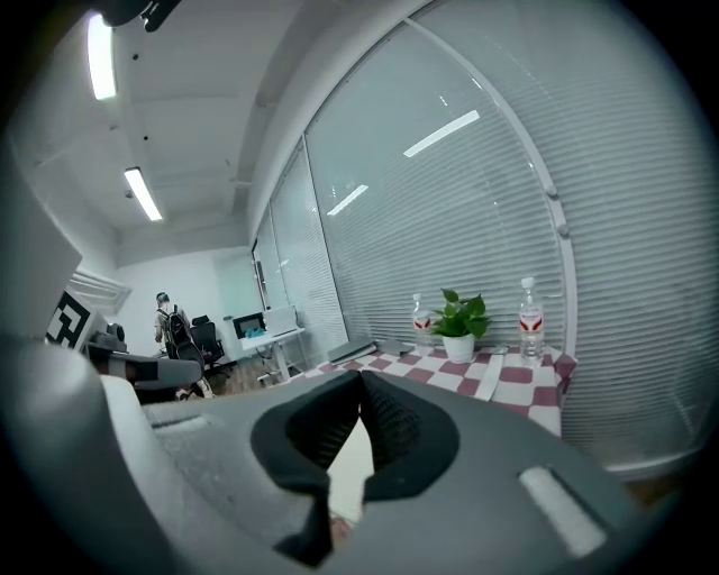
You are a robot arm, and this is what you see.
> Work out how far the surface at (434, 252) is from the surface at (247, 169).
134.6 inches
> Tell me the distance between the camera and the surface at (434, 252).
23.6 inches
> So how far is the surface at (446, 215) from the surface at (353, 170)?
22.6 inches
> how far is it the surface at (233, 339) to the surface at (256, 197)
106.5 inches
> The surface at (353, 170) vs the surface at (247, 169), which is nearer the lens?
the surface at (353, 170)
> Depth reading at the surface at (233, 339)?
112.3 inches
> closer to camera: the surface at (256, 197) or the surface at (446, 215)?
the surface at (446, 215)
